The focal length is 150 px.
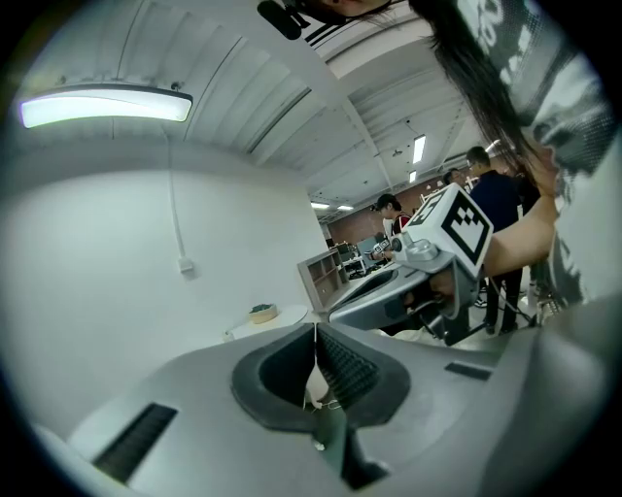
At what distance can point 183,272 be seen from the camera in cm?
85.0

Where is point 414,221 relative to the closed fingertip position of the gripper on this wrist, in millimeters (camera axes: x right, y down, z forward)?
(102, -83, 28)

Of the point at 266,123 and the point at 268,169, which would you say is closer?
the point at 266,123

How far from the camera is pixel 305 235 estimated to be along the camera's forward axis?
6.757 feet

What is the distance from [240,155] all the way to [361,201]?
3.933 meters

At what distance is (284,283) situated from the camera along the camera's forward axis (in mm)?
1531

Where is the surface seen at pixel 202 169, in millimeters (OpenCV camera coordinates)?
(-1067, -779, 1132)

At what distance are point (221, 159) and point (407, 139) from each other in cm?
309.6

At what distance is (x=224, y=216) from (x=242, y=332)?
0.993m

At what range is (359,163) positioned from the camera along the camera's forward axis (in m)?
2.758

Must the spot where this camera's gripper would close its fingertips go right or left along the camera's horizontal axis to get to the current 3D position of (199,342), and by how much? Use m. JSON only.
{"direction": "left", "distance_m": 0.799}

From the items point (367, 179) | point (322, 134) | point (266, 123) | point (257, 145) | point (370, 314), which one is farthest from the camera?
point (367, 179)

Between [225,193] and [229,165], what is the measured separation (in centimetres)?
41.3

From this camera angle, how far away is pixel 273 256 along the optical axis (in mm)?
1528

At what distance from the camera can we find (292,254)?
1746 mm

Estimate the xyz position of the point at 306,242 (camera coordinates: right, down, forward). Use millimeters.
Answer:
(-77, -95, 2036)

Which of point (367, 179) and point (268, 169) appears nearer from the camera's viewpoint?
point (268, 169)

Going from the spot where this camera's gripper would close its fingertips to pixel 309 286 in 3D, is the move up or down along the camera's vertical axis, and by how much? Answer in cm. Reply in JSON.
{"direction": "down", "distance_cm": 39.7}

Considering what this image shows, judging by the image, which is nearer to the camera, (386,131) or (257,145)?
(257,145)

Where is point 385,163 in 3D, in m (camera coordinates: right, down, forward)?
(1.701, -1.995, 2.929)

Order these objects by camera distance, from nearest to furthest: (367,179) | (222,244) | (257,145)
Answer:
(222,244) → (257,145) → (367,179)

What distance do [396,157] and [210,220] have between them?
372.1 cm

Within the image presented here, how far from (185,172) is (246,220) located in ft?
2.470

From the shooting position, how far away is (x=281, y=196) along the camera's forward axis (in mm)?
1907

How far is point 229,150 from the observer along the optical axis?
1.433m

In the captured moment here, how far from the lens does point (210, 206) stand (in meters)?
1.134

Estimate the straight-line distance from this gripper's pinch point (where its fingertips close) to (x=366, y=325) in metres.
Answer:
0.041
